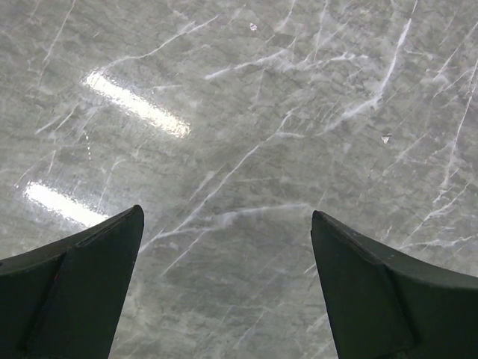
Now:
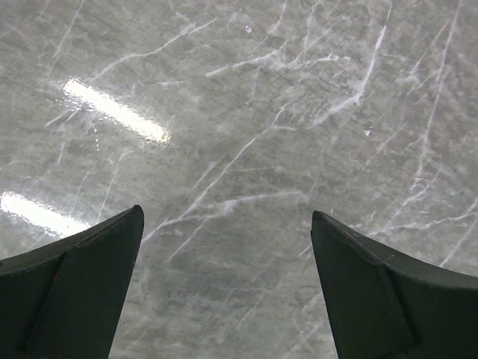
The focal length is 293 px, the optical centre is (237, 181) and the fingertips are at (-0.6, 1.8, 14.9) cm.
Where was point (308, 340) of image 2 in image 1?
out of view
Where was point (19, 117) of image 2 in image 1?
[9, 124]
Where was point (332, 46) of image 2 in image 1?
[348, 44]
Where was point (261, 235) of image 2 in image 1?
[263, 250]
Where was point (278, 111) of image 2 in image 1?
[284, 116]
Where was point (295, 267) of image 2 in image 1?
[299, 285]
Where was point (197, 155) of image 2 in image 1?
[194, 165]
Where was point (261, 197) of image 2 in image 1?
[264, 209]
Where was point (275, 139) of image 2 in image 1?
[280, 147]
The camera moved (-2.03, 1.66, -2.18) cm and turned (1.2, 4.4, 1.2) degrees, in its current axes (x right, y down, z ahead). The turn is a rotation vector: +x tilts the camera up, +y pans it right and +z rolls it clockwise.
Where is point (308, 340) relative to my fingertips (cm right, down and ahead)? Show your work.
In image 1: out of view, so can't triangulate
Depth by eye ≈ 33.1 cm
Right of the camera ≈ 8.1 cm
Down from the camera ≈ 18.2 cm
From the fingertips = (right, down, depth) − fingertips = (8.1, 18.2, 33.1) − (-0.6, 1.8, 14.9) = (8.7, 16.4, 18.2) cm
Would closing now pinch that exact spot? no
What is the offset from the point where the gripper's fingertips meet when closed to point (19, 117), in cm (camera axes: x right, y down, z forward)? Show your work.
In image 1: (9, 124)
Lens distortion: small
Corrected for the turn = (9, 124) rotated by (-1.2, -4.4, -1.2) degrees = (-30, 132)
Parallax in x = -30 − 19 = -49 px
Pixels from centre = -30 − 237 = -267 px
Depth = (focal length × move right − pixels from centre × move ahead) ÷ parallax = (293 × (-2.03) − (-267) × (-2.18)) ÷ (-49) = (-594.79 − 582.06) ÷ (-49) = -1176.85 ÷ (-49) = 24.0 cm
Right of the camera ≈ -18.1 cm
Down from the camera ≈ -5.3 cm
From the fingertips = (right, down, depth) − fingertips = (-18.1, -5.3, 24.0) − (-0.6, 1.8, 14.9) = (-17.5, -7.1, 9.1) cm
Would closing now pinch that exact spot? no
